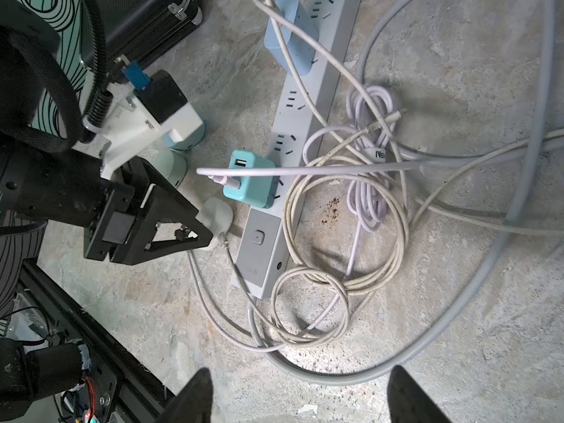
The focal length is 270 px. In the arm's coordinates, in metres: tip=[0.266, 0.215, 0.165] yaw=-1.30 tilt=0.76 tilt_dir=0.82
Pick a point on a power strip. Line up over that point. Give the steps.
Power strip: pixel (302, 107)
Going straight down, the gripper lands at: (380, 318)
Error right in the picture ≈ -0.058 m
Error up in the picture ≈ 0.183 m
Picture right, in the arm's axes = (cos(yaw), sin(yaw)) = (cos(-1.30), sin(-1.30)) = (0.267, -0.964)
Picture up, in the arm's axes = (-sin(yaw), cos(yaw)) = (0.964, 0.267)
Move = error right · picture right + error up · picture up = -0.058 · (0.267, -0.964) + 0.183 · (0.964, 0.267) = (0.161, 0.105) m
Goal = tip + move = (0.266, 0.215) + (0.161, 0.105) = (0.427, 0.320) m
Length of the move = √(0.161² + 0.105²) = 0.192 m
Lined up before the move (within 0.02 m)? 0.192 ≥ 0.02, so no
